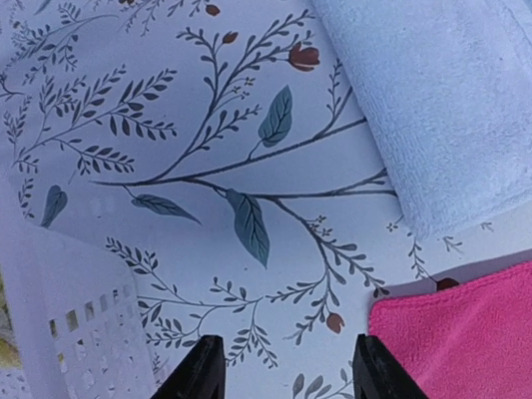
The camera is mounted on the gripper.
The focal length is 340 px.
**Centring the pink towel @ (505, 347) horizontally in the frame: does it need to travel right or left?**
left

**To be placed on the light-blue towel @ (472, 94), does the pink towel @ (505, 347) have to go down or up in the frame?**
up

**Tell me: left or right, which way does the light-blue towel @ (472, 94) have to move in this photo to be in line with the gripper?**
left

